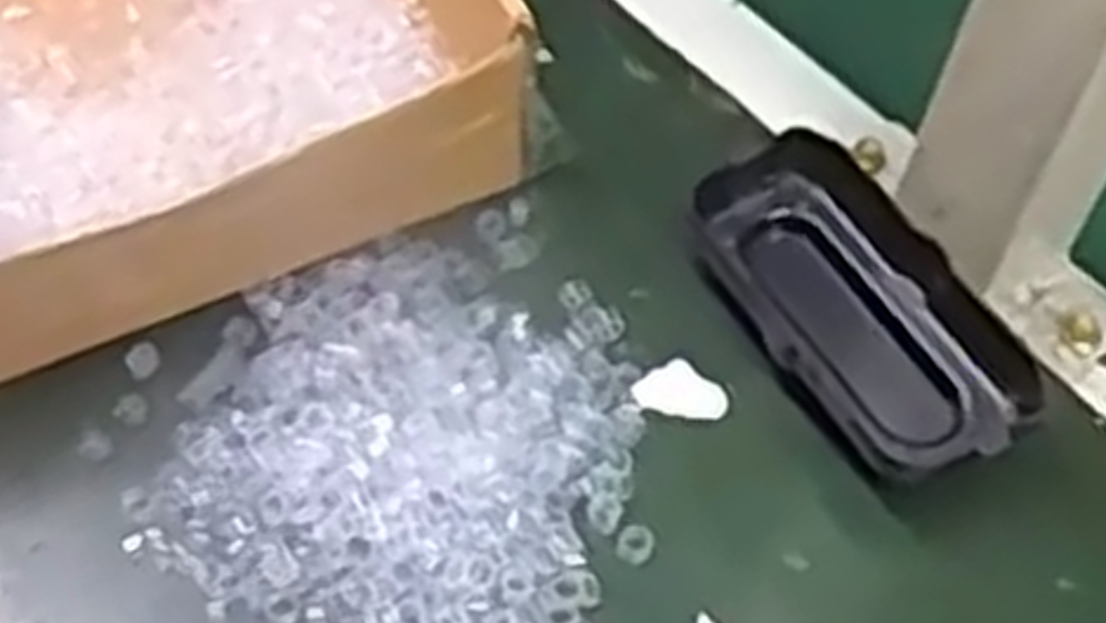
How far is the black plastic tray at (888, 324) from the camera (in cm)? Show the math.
Edges: (729, 164), (992, 456)
Real span ~ 11.1 cm
Span in the image = sqrt((992 - 729)**2 + (456 - 164)**2) = 393 px
Focal length ~ 1740 px
Distance = focal length * real span / span in the image = 1740 * 11.1 / 393 = 49.1 cm
